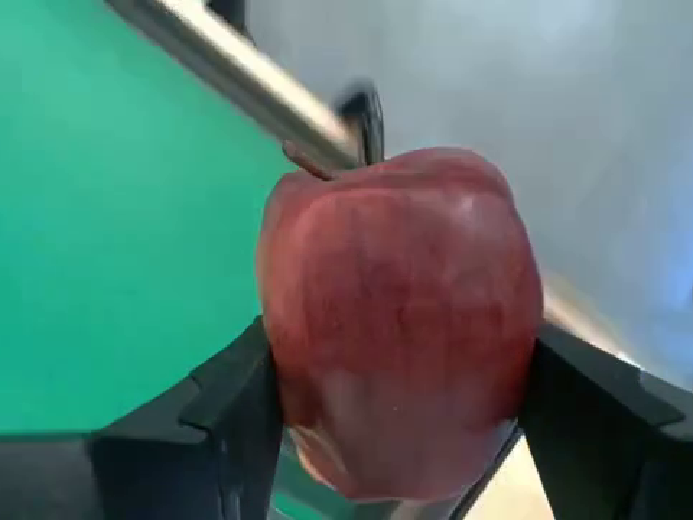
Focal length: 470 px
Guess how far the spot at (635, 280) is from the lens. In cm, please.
142 cm
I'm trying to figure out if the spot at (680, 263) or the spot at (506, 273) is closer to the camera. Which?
the spot at (506, 273)
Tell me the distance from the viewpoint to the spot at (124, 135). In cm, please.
31 cm
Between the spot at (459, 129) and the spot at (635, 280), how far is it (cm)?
73 cm
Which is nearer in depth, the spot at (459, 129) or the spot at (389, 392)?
the spot at (389, 392)
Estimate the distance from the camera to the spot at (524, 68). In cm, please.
128 cm
